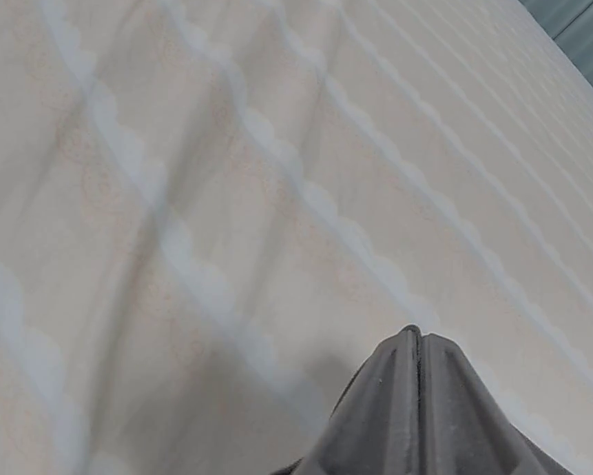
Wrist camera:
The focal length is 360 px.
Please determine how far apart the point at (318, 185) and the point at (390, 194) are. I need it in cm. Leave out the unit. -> 5.0
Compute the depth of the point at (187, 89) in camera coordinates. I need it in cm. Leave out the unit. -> 19.4
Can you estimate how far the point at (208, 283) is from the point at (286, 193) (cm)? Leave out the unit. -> 6.3
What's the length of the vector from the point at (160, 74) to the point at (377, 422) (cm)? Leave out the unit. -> 19.9
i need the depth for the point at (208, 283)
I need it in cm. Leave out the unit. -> 16.0
